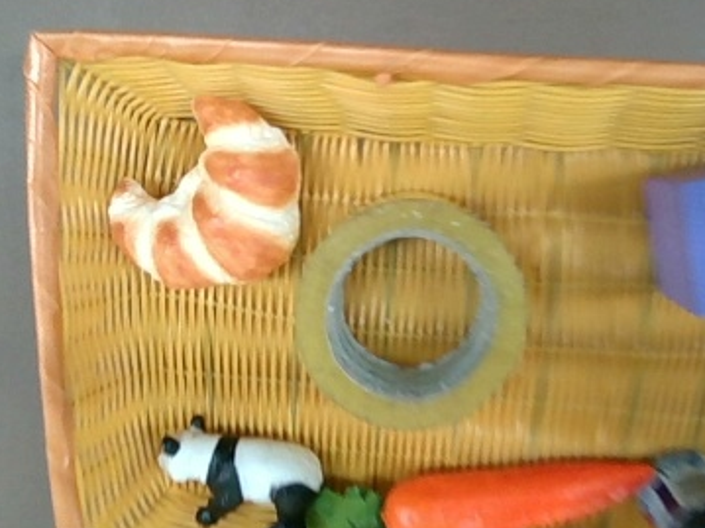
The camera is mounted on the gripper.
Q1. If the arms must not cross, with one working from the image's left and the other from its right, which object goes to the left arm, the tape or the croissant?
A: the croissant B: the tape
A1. A

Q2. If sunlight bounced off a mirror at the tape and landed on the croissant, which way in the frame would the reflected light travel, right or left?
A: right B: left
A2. B

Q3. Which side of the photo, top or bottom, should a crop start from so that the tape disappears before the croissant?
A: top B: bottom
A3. B

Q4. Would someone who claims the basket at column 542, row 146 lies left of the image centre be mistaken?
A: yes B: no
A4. A

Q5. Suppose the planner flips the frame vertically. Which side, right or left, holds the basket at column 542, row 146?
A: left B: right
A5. B

